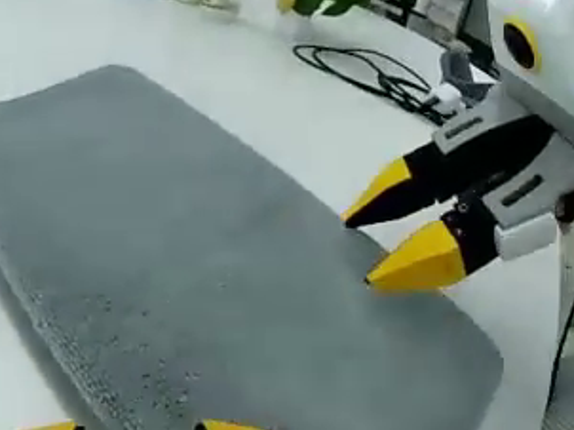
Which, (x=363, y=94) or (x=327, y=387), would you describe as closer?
(x=327, y=387)

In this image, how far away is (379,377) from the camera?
17.4cm

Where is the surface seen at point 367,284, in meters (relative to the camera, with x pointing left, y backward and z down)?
(-0.045, -0.215, 0.036)

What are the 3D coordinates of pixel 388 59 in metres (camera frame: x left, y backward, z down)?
(-0.232, -0.789, -0.317)

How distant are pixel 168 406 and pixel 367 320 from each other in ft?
0.35

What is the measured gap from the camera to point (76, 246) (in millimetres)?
168

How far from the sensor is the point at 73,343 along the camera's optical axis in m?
0.13

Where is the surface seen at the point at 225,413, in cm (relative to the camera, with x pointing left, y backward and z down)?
(1.9, -13.5, 7.3)

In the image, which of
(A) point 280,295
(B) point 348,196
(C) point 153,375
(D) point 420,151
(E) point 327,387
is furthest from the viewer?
(B) point 348,196

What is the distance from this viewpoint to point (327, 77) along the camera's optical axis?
1.813 feet

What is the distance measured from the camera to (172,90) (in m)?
0.37

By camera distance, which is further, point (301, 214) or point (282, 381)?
point (301, 214)

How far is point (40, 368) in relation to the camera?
0.14 meters

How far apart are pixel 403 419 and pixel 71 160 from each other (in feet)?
0.75

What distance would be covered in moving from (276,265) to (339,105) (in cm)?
31.6

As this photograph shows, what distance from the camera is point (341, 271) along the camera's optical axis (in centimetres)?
21.7

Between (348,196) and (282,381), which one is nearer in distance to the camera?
(282,381)

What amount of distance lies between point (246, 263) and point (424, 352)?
0.11m

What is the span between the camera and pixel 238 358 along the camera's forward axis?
0.16 meters

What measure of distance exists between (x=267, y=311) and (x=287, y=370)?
0.100 ft

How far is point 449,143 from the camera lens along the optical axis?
22.8cm

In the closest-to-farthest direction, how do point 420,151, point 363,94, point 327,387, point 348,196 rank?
point 327,387 → point 420,151 → point 348,196 → point 363,94

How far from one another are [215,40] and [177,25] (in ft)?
0.26
